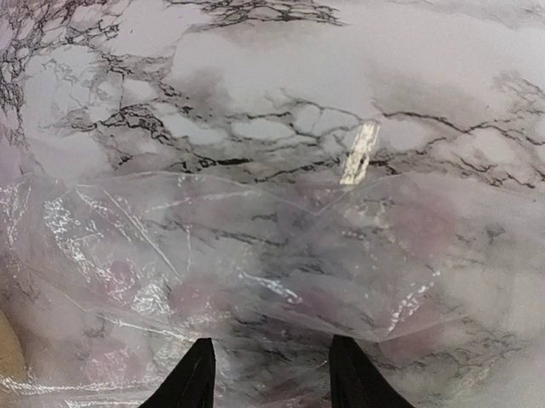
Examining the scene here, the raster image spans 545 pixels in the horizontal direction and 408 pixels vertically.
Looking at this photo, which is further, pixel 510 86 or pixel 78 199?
pixel 78 199

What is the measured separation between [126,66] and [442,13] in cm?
15.9

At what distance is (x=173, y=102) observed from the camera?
0.12 m

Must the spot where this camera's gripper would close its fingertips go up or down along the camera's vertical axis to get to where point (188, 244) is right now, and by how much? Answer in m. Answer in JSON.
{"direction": "up", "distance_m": 0.035}

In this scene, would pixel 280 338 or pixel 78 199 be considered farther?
pixel 78 199

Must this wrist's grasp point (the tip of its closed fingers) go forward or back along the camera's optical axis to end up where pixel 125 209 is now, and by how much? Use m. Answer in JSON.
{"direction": "forward", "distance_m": 0.024}

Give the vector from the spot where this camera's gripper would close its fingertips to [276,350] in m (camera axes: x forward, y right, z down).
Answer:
(0.006, 0.001, 0.004)

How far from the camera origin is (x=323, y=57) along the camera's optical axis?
0.11m

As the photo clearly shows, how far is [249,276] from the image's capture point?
105 millimetres

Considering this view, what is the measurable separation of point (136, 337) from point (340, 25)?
16.3cm

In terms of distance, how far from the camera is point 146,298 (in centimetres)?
11.2

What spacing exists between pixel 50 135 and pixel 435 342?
0.21m

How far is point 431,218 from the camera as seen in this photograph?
95 mm

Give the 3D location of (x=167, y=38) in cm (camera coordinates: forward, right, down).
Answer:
(12.5, -4.9, -8.1)

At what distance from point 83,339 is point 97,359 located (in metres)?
0.01

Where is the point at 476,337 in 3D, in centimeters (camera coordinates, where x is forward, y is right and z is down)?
(8.5, 8.2, 5.3)

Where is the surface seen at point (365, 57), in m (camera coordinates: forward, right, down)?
(0.106, 0.041, -0.059)

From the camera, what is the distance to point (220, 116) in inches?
4.50

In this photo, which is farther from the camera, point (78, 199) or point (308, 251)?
point (78, 199)

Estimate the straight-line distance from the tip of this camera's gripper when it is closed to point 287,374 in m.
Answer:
0.02

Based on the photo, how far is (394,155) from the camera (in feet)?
0.33

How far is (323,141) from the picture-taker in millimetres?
106

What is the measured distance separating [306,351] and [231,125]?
0.09 m

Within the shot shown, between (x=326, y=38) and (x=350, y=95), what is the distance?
30 mm

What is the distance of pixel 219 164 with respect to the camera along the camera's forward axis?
112 millimetres
